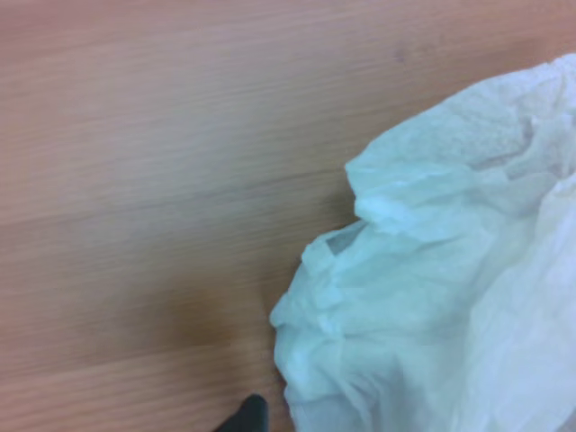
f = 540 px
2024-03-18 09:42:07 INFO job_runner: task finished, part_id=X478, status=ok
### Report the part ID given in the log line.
The part ID in the log line is X478.

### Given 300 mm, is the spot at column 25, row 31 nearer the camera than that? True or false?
true

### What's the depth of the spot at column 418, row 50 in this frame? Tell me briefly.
Close to 155 mm.

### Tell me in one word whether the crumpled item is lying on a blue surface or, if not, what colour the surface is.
Brown

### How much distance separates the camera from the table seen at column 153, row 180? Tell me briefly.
Its depth is about 151 mm.

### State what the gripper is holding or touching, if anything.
The gripper doesn't appear to be holding anything, though only a small dark part at the bottom edge is in view.

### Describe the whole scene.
A crumpled, thin, pale whitish-green sheet, like tissue or a thin bag, lies on a brown wood-grain surface. It fills much of the right side of the view, and a small dark object pokes in at the bottom edge. The image is rather blurry.

